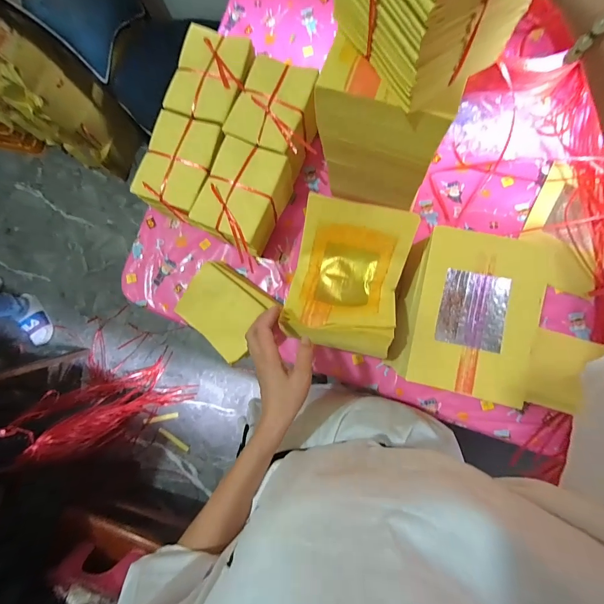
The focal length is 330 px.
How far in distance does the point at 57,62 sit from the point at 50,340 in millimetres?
1063

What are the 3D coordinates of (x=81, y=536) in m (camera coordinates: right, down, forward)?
(-0.632, 0.669, 0.937)

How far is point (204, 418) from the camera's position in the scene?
1366mm

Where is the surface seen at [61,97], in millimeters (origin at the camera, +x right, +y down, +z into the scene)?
(-808, -686, 1093)

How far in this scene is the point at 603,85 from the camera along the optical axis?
0.218m

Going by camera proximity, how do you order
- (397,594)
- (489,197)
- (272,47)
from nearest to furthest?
(397,594), (489,197), (272,47)

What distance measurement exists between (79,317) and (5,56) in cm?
93.7

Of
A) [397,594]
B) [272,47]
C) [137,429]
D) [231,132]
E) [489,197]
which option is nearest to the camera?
[397,594]

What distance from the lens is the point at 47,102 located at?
1.059 m

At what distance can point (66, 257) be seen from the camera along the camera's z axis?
1462 millimetres

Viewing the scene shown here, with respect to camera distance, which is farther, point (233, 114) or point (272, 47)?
point (272, 47)

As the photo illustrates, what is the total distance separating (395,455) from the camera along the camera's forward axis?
12.16 inches

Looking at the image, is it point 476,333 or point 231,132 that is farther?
point 231,132

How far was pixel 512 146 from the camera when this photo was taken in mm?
639

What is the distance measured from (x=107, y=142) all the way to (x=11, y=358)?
1.090 metres

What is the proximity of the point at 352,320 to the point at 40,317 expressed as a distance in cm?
154.0

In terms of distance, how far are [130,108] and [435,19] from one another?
1234mm

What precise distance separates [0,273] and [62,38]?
1.039 meters

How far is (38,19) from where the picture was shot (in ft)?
2.826

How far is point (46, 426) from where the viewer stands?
0.970 meters

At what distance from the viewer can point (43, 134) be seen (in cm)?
130.1

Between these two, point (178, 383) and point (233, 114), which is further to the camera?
point (178, 383)

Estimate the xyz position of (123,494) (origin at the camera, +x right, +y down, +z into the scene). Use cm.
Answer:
(-75.5, 81.4, 138.6)
